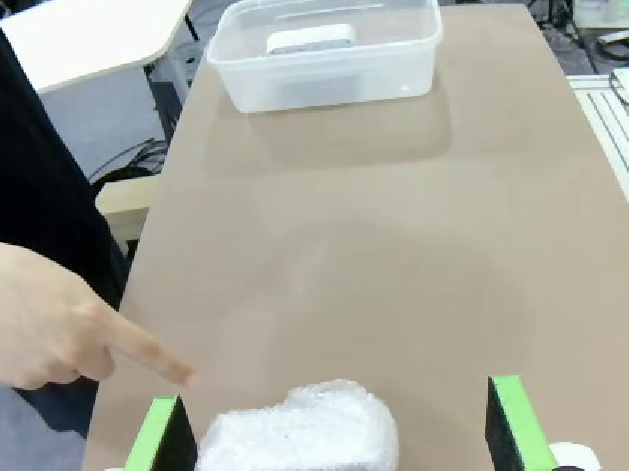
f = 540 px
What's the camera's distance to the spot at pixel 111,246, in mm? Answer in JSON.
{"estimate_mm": 826}
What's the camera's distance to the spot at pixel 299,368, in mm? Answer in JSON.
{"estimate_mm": 510}
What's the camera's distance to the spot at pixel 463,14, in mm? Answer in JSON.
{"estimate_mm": 904}
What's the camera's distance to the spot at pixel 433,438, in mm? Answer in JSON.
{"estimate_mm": 441}
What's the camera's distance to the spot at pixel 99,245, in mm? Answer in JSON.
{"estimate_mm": 779}
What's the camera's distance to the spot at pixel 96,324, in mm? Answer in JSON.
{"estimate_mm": 324}
